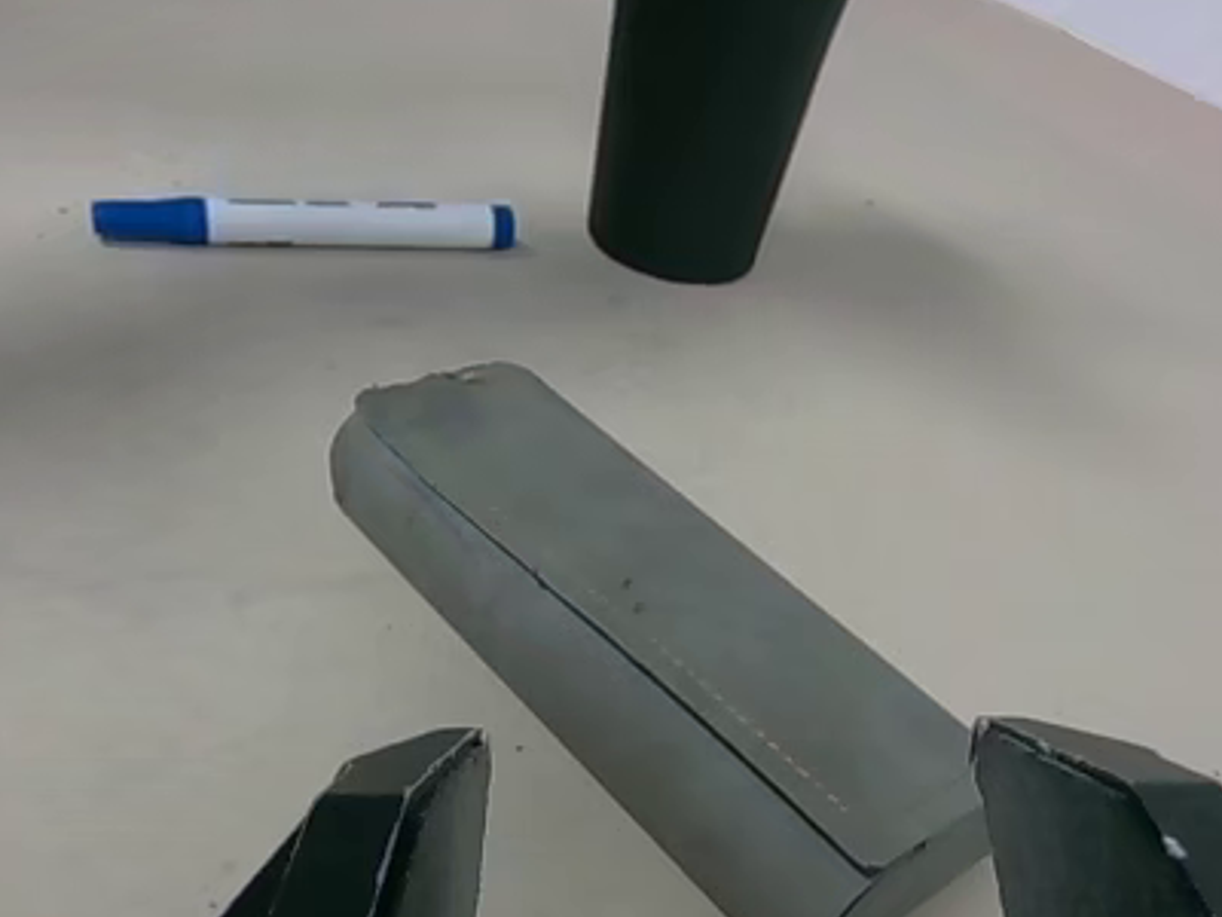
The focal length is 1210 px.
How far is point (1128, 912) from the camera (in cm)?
7.5
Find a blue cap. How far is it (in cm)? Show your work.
Position in the image: (175, 224)
Edges: (93, 220), (206, 220)
Size in pixels = 206 − 93 = 113 px
Physical size ≈ 3.2 cm
Distance from the camera = focal length × physical size / size in pixels = 1210 × 3.2 / 113 = 34.3 cm
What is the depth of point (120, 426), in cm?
28.5
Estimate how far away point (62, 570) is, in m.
0.244
